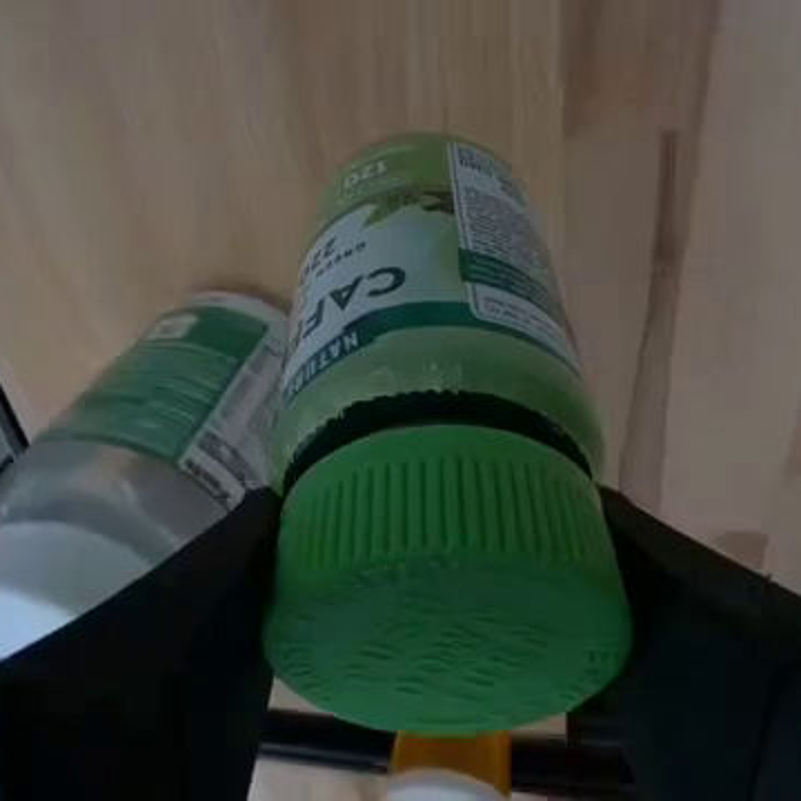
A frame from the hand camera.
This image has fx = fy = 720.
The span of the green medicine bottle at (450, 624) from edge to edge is 46 mm.
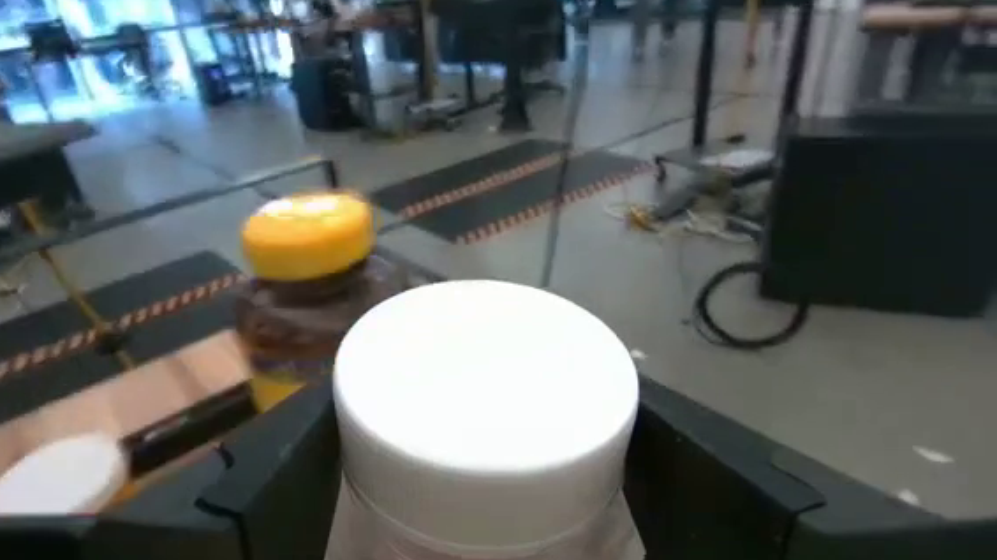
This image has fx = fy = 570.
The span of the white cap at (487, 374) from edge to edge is 44 mm.
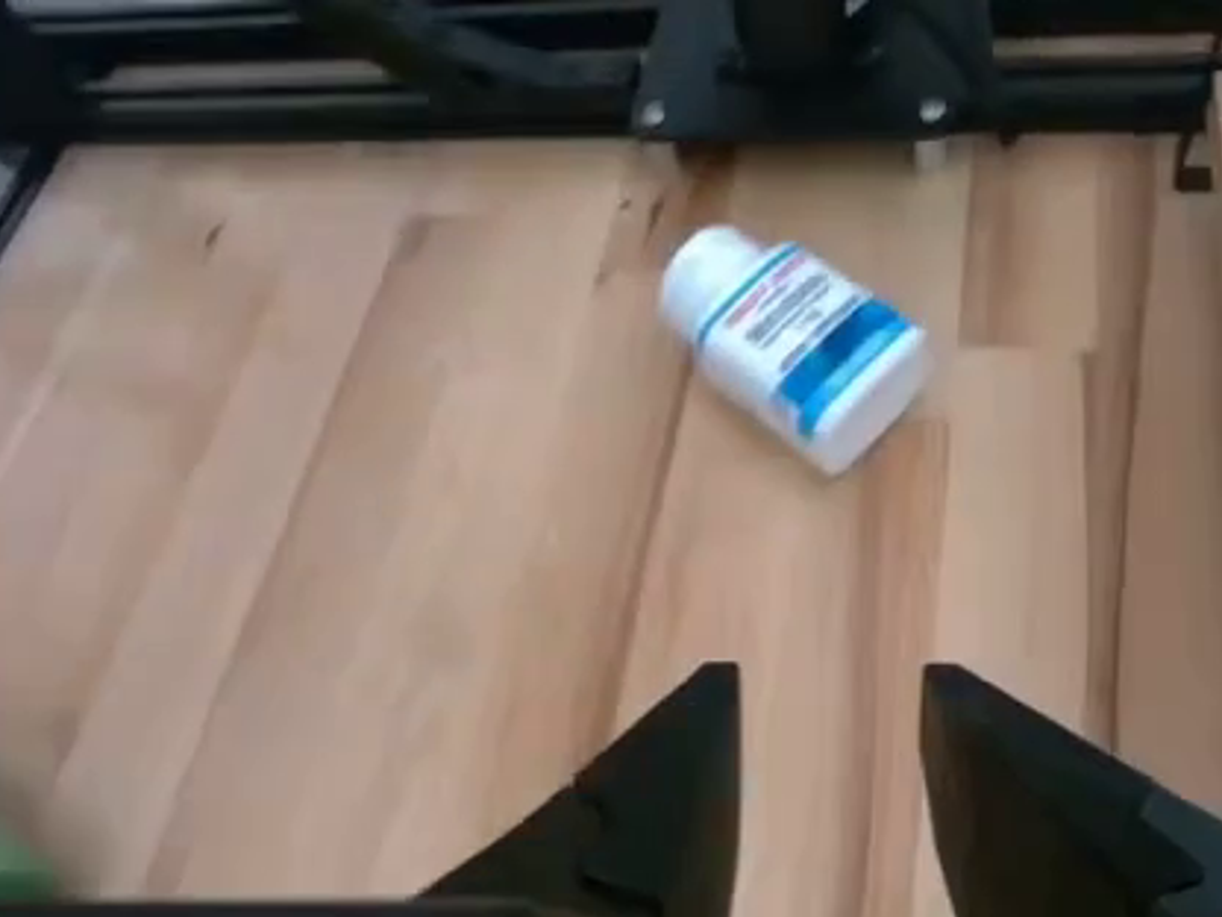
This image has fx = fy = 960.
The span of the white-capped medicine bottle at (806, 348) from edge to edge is 51 mm.
